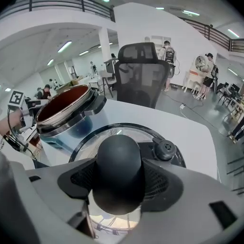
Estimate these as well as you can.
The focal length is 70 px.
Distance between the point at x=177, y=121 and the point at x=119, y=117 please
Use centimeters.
32

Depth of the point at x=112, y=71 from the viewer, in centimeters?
208

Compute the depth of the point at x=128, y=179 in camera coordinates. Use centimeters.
7

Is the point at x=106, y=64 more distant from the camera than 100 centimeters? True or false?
True.

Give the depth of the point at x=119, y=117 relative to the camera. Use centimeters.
41

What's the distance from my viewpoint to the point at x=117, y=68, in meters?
0.63

